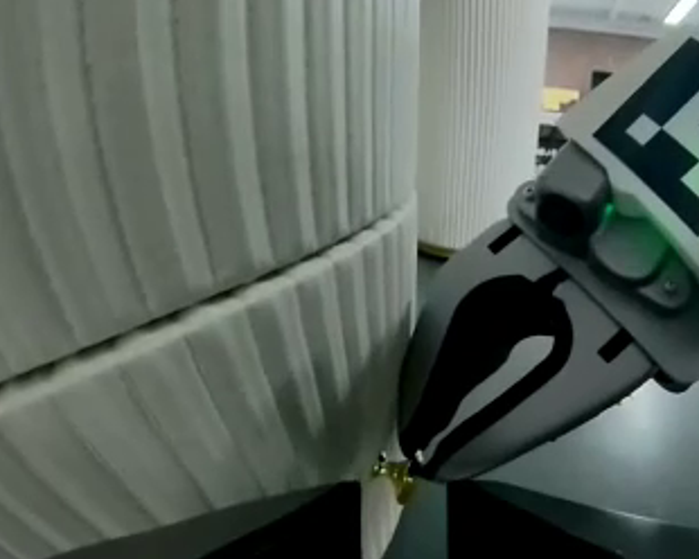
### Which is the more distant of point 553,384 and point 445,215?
point 445,215

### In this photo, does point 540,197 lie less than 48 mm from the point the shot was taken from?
no

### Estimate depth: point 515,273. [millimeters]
~126 mm

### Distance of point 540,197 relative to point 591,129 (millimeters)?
~29 mm

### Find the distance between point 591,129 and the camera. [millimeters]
~92 mm

